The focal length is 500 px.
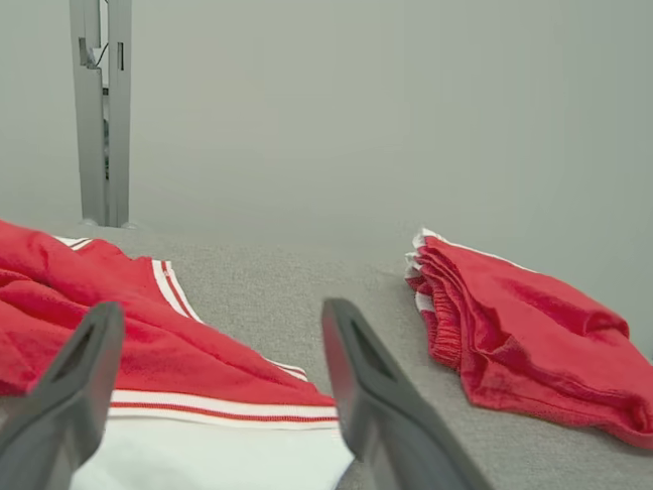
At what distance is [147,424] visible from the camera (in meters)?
0.200

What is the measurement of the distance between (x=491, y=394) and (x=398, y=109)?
0.501 meters

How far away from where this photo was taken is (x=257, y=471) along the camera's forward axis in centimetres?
20.0

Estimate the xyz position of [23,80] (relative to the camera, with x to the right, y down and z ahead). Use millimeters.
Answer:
(-417, -235, 631)

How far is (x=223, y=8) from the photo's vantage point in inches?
25.42

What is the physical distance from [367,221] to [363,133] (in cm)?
13.4

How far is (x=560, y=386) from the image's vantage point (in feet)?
1.081

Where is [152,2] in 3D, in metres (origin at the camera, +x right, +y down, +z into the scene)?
(-0.221, -0.315, 0.626)

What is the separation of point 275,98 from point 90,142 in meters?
0.276

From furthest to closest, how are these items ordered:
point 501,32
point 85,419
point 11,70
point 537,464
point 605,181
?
point 605,181, point 501,32, point 11,70, point 537,464, point 85,419

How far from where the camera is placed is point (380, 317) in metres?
0.390

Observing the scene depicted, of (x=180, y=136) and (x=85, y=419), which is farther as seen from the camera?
(x=180, y=136)

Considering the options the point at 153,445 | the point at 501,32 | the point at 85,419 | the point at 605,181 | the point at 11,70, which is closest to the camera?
the point at 85,419

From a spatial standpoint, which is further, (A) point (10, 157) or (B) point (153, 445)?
(A) point (10, 157)

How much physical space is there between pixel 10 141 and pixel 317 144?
0.454 metres

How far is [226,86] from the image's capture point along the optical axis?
27.00 inches

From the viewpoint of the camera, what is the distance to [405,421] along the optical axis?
8.0 cm

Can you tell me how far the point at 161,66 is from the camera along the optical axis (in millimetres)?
660

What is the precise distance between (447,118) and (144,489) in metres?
0.677

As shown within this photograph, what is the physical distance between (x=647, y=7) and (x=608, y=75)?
0.086 meters

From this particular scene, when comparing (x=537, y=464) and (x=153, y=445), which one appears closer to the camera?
(x=153, y=445)

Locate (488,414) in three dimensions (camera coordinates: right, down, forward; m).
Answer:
(0.093, 0.101, 0.319)

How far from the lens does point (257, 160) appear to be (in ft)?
2.420
